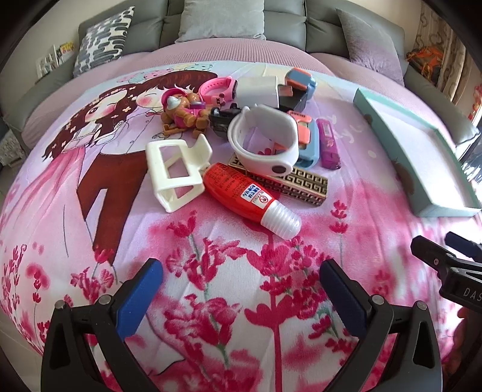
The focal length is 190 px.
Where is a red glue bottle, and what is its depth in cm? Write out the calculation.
Location: (228, 185)
Endpoints: (205, 171), (299, 232)
Size in pixels = √((299 - 205)² + (232 - 171)²) = 112 px
True size ≈ 7.6 cm
Depth = focal length × true size / size in pixels = 190 × 7.6 / 112 = 12.9 cm
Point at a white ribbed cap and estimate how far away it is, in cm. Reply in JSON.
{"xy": [278, 219], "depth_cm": 11.4}
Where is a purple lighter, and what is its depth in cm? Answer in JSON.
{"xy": [328, 154], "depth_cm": 15.8}
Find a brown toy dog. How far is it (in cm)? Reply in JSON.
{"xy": [178, 117], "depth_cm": 16.1}
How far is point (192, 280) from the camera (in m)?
0.104
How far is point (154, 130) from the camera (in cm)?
18.1
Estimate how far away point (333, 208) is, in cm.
13.6
